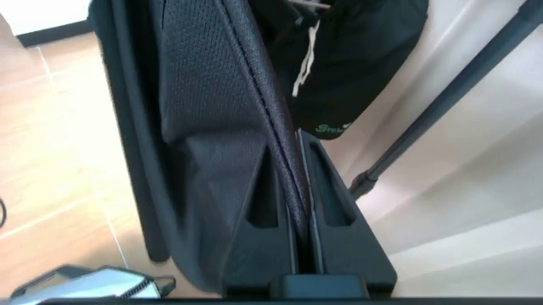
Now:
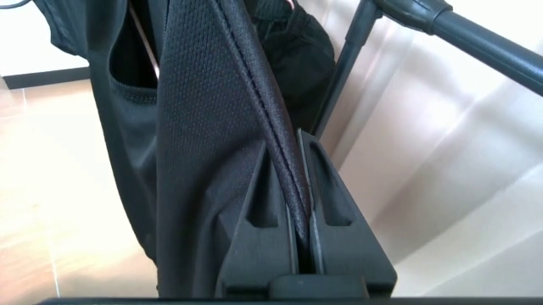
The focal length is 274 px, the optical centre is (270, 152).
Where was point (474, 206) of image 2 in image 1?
out of view
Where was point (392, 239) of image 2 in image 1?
[459, 203]
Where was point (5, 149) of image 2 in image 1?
[38, 114]
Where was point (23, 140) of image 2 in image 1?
[52, 103]
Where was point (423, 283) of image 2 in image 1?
[489, 245]
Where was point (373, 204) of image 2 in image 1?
[440, 167]
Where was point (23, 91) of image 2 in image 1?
[39, 49]
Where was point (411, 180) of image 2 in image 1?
[498, 148]
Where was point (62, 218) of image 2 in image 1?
[107, 180]
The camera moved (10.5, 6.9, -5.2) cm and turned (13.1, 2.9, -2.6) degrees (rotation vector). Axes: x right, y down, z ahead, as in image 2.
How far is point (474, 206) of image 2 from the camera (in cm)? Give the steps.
Match in image 1: out of view, so can't triangulate
Estimated depth ≈ 45.7 cm
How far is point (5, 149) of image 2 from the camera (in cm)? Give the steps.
Match in image 1: (38, 114)
Lens distortion: too large to triangulate
Estimated depth ≈ 123.7 cm
